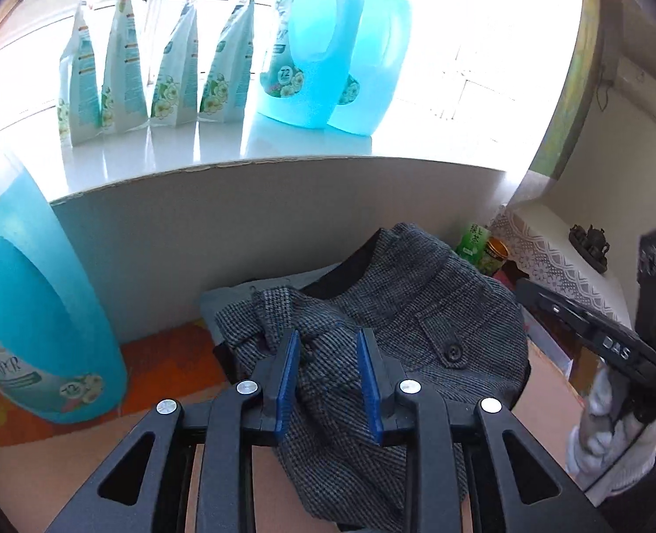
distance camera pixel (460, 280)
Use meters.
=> 0.259
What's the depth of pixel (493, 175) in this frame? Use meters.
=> 0.534
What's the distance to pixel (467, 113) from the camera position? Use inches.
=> 54.0
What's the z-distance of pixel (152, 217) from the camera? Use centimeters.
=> 18.1
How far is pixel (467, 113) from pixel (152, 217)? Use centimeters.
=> 184.3
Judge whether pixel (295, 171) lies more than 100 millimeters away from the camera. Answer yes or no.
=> yes
